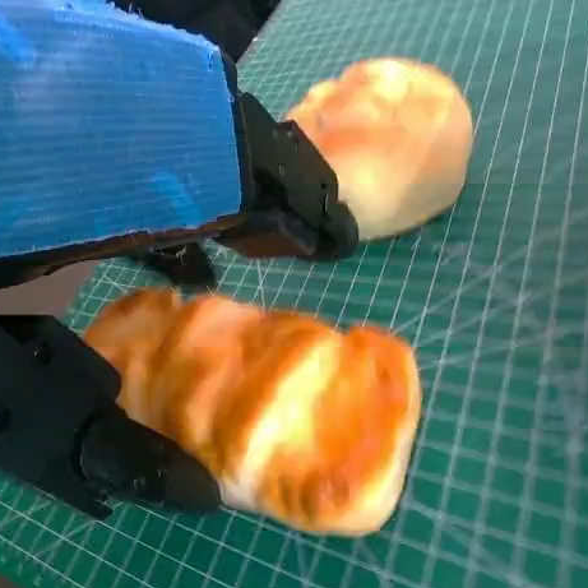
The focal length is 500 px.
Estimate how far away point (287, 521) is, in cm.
12.2
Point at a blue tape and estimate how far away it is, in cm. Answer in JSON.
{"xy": [37, 121], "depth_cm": 5.8}
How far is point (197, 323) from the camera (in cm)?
14.6
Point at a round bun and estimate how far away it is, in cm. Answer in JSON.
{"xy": [388, 124], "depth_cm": 17.3}
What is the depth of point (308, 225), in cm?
12.1
